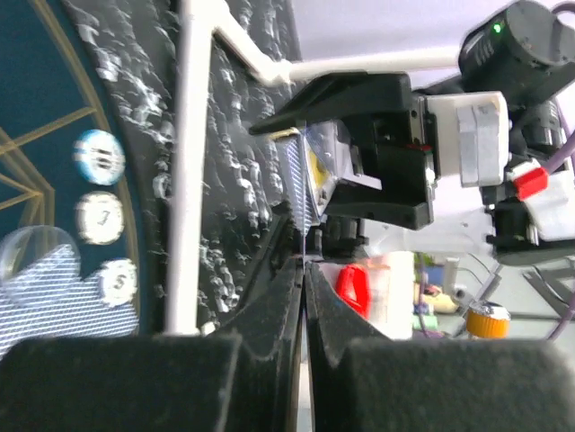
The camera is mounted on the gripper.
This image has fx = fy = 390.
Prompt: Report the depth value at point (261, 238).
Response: About 0.602 m.

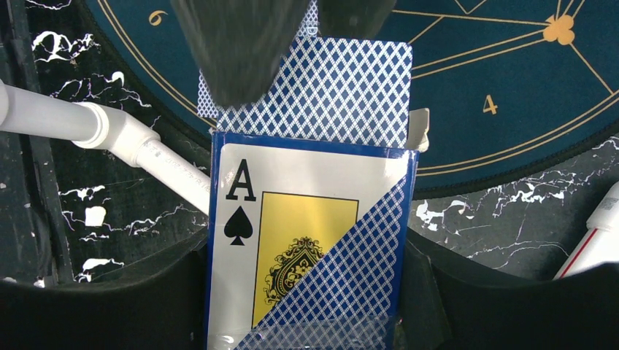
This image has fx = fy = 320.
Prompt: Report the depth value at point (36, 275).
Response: About 0.289 m.

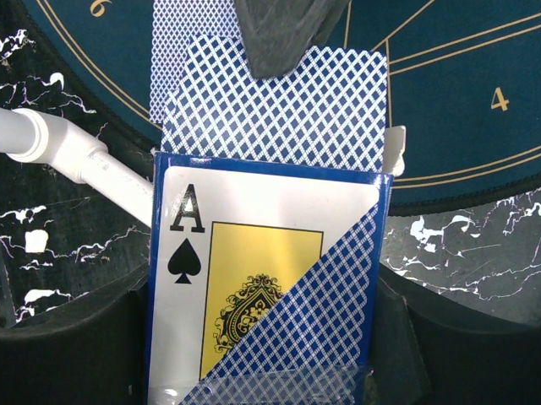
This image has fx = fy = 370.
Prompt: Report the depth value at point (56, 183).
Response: About 0.276 m.

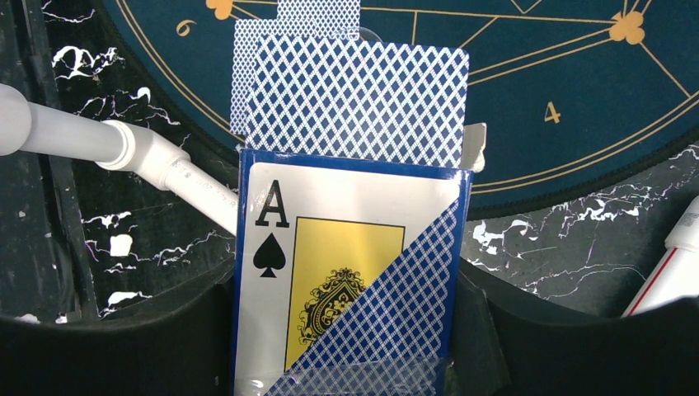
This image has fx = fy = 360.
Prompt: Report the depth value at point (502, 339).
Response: About 0.071 m.

